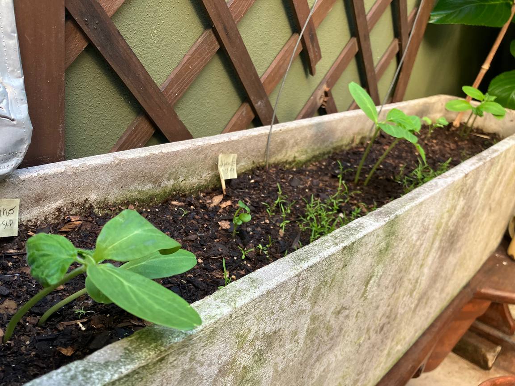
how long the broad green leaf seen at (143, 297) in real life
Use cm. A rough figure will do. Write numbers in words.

Seven centimetres.

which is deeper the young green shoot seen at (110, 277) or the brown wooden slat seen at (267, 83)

The brown wooden slat.

